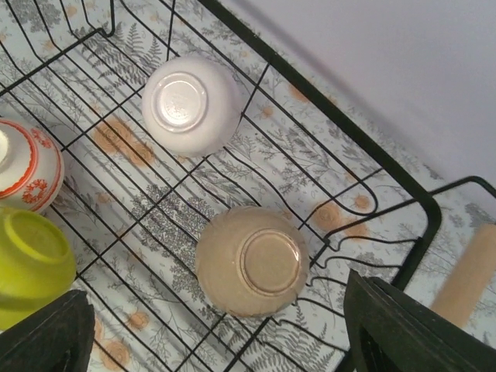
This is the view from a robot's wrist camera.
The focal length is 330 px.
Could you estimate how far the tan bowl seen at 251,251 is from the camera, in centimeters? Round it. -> 29 cm.
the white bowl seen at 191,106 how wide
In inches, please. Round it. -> 4 in.
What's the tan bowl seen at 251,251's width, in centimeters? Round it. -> 11 cm.
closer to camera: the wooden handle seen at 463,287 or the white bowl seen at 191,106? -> The wooden handle.
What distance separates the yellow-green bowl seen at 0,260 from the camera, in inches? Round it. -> 9 in.
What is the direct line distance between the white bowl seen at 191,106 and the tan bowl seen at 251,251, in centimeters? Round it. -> 15 cm.
